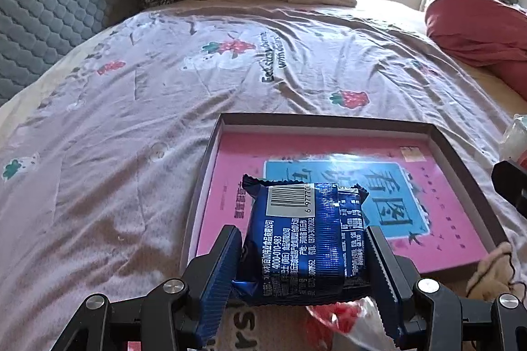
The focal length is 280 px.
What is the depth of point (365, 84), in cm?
50.8
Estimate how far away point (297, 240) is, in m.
0.111
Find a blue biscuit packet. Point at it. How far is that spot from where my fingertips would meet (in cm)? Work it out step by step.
Where the fingertips would meet: at (303, 232), depth ≈ 13.1 cm
Blue biscuit packet: at (304, 238), depth ≈ 11.2 cm
Ahead = object depth - fingertip depth = 11.2 - 13.1 = -1.9 cm
Right of the fingertips ≈ 0.0 cm
Down from the fingertips ≈ -0.2 cm
Straight-line distance = √(ahead² + right² + down²) = √((-1.9)² + 0.0² + (-0.2)²) = 1.9 cm
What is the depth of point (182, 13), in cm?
74.4
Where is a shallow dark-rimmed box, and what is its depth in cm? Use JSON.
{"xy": [426, 201], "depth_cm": 29.9}
